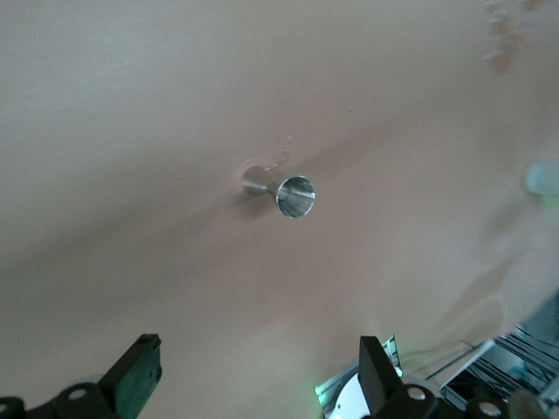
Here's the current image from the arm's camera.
Question: Please give distance of the spot at [441, 356] from the spot at [544, 256]. Measure in millimetres.
Answer: 412 millimeters

Question: From where the camera stands, is the spot at [544, 256] or the spot at [63, 333] closer?
Answer: the spot at [63, 333]

Question: For the spot at [441, 356] and the spot at [169, 352], whose distance to the camera is larger?
Answer: the spot at [441, 356]

Question: I wonder if the spot at [311, 284] is further away from the camera than the spot at [113, 265].
Answer: yes

Question: Based on this photo, what's the distance between the spot at [63, 333] and the spot at [169, 352] in millimetres?
Answer: 136 millimeters

Question: the camera and the spot at [218, 87] less than 200 millimeters apart?
Answer: no

